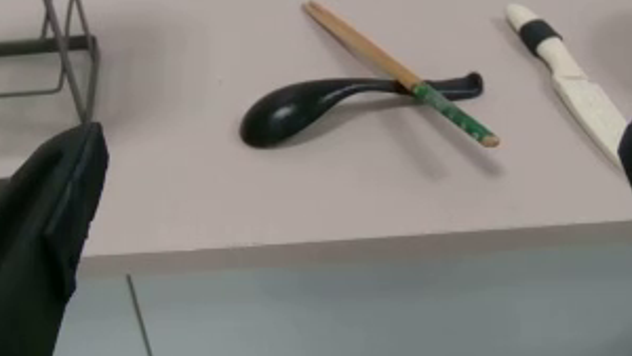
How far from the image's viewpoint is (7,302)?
88mm

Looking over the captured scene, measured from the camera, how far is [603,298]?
44.0 centimetres

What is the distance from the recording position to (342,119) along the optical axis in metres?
0.448

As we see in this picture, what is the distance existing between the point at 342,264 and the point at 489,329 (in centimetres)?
12.9

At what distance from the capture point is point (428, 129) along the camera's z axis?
1.445ft

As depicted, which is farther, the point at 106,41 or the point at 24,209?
the point at 106,41

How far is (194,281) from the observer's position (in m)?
0.390

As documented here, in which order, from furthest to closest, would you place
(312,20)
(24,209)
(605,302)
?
(312,20), (605,302), (24,209)

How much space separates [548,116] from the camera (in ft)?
1.477

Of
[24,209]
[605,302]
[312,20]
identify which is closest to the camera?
[24,209]

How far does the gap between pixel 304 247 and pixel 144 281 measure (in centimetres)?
9.3

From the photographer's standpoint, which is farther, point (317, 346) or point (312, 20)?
point (312, 20)

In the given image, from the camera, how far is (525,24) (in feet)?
1.686

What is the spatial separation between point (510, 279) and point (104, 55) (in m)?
0.325

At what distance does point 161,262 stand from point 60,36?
135 mm

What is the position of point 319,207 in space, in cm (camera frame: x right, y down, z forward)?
(0.2, 1.6, 38.9)

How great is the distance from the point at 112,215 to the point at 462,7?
1.090 ft

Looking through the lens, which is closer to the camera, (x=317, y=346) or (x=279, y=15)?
(x=317, y=346)

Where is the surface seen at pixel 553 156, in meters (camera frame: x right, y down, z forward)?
(0.144, -0.013, 0.421)

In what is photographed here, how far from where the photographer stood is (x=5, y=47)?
19.88 inches

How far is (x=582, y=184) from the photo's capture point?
0.403 metres

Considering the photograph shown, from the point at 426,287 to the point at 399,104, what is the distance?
0.406ft

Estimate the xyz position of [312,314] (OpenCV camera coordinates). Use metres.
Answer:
(-0.002, 0.084, 0.423)
